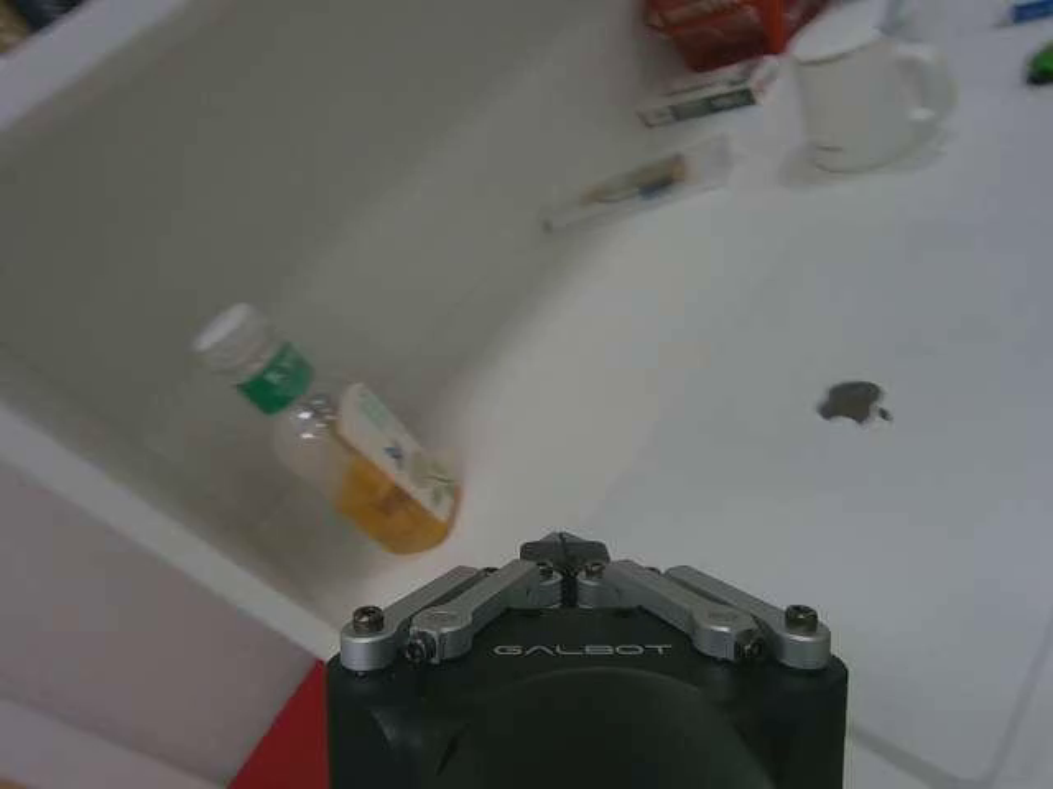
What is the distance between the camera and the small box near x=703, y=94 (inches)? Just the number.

27.7

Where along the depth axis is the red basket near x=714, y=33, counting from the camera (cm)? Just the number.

73.3

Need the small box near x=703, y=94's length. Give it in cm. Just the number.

15.6

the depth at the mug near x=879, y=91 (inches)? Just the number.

18.1

